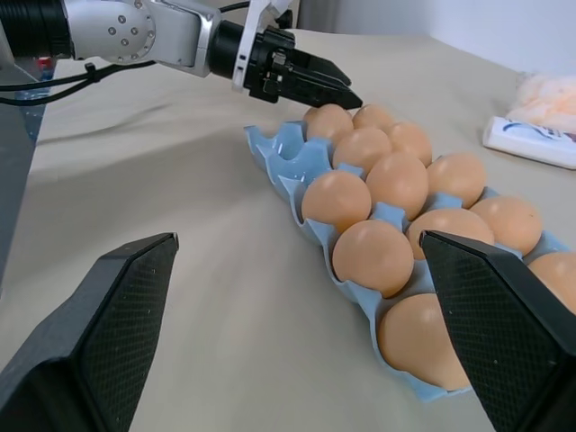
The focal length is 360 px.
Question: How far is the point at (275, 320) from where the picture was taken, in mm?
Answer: 196 millimeters.

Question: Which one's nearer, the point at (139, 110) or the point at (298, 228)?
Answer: The point at (298, 228).

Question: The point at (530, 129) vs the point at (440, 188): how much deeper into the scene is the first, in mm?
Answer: 133 millimeters.

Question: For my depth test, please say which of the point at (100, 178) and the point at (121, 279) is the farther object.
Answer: The point at (100, 178).

